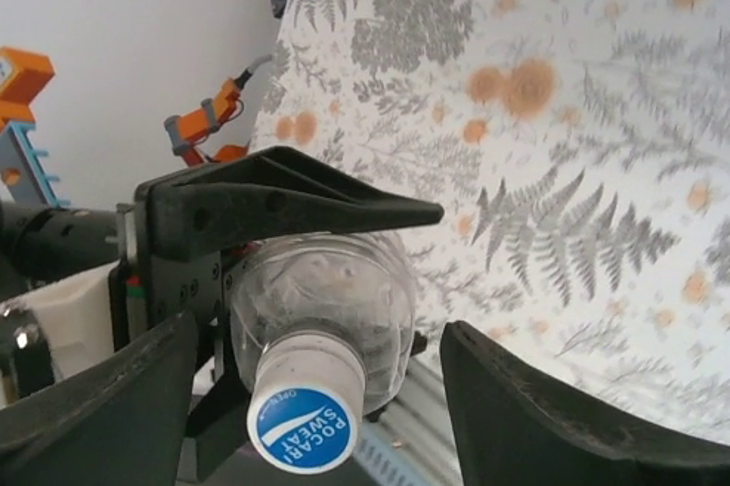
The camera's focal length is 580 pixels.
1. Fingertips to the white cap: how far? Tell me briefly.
0.023 m in a straight line.
